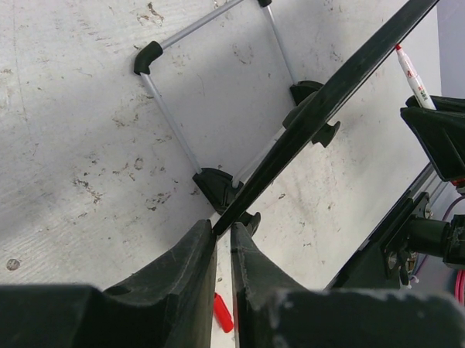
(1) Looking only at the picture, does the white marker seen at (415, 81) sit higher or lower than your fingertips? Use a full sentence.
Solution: The white marker seen at (415, 81) is higher in the picture.
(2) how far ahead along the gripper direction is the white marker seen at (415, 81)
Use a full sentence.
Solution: The forward offset of the white marker seen at (415, 81) from the gripper's fingertips along the approach axis is 7.0 in.
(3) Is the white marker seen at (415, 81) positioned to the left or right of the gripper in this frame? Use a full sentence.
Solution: Compared with the jaws, the white marker seen at (415, 81) is off to the right.
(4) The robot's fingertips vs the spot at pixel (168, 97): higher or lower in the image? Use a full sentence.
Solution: In the image, the robot's fingertips appear lower than the spot at pixel (168, 97).
